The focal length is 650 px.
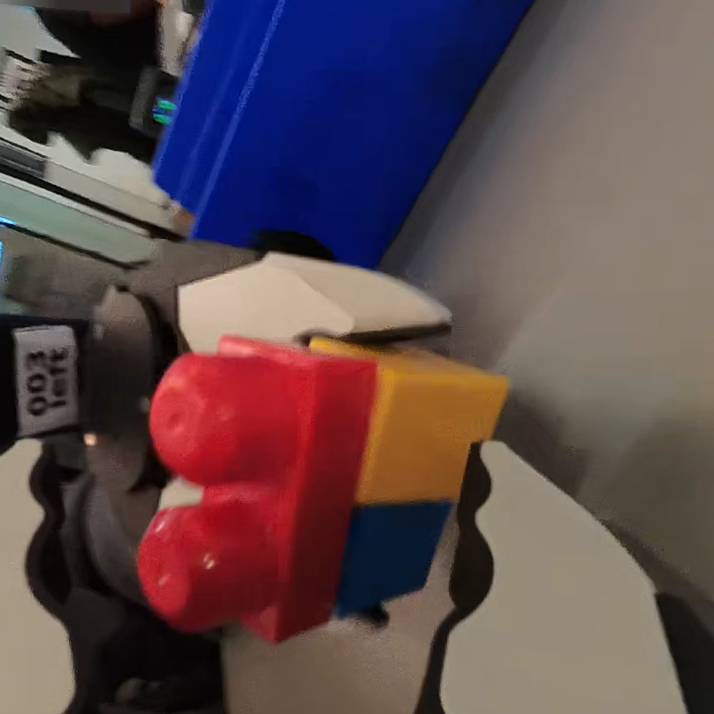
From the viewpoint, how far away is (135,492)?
22.5cm

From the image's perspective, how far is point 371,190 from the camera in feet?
1.141

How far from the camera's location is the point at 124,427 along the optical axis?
0.224m

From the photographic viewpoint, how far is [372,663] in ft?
0.853

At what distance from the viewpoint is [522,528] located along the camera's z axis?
0.100 m
